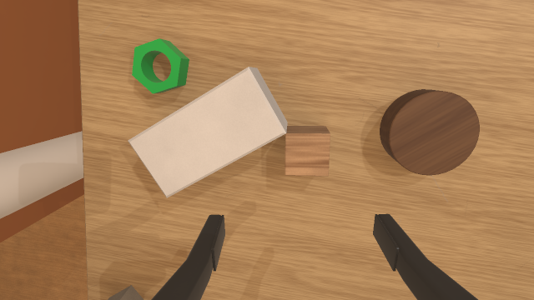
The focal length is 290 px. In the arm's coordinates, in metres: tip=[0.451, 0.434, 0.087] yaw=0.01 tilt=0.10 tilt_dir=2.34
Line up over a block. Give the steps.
Block: at (307, 151)
Spot straight below the gripper: (296, 167)
Gap right in the image ≈ 0.007 m
Gap up in the image ≈ 0.012 m
Image right, in the arm's axes = (cos(yaw), sin(yaw)) = (cos(0.01), sin(0.01)) = (1.000, 0.010)
Image up, in the arm's axes = (-sin(yaw), cos(yaw)) = (-0.010, 1.000)
Move = gap right · image right + gap up · image up = 0.007 · (1.000, 0.010) + 0.012 · (-0.010, 1.000) = (0.007, 0.012) m
New position = tip + move = (0.451, 0.434) + (0.007, 0.012) = (0.458, 0.446) m
Length of the move = √(0.007² + 0.012²) = 0.014 m
Lined up to begin with (within 0.02 m)? 0.014 < 0.02, so yes
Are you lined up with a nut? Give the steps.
Nut: at (147, 70)
Spot straight below the gripper: (296, 167)
Gap right in the image ≈ -0.104 m
Gap up in the image ≈ 0.065 m
Image right, in the arm's axes = (cos(yaw), sin(yaw)) = (cos(0.01), sin(0.01)) = (1.000, 0.010)
Image up, in the arm's axes = (-sin(yaw), cos(yaw)) = (-0.010, 1.000)
Move = gap right · image right + gap up · image up = -0.104 · (1.000, 0.010) + 0.065 · (-0.010, 1.000) = (-0.105, 0.064) m
New position = tip + move = (0.451, 0.434) + (-0.105, 0.064) = (0.346, 0.498) m
Length of the move = √((-0.105)² + 0.064²) = 0.123 m
Lined up (within 0.02 m)? 0.123 ≥ 0.02, so no
